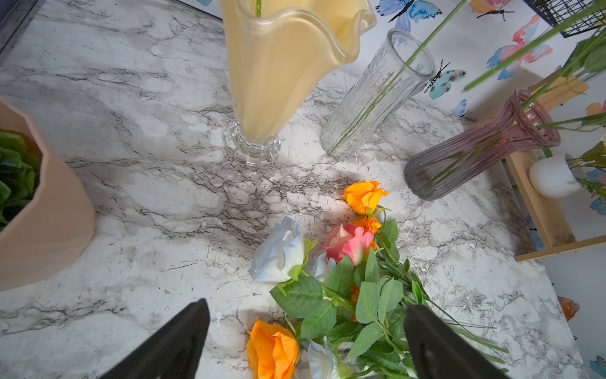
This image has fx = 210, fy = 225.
- To set a cup at the far left of the pair in the image, next to which object should it go, the pink rose at (x=348, y=241) or the purple vase?
- The pink rose
- Relative to the purple vase, does the pale blue-white rose at (x=281, y=253) belong to the foreground or the background of the shot?
- The foreground
- Which direction, left or right, would you tug the purple vase to get it farther from the middle of the image?
- Right
- Compared with the spot now at the image centre, does the tan pot at (x=60, y=236) slip out of the picture later or earlier when the camera turns right?
- Earlier
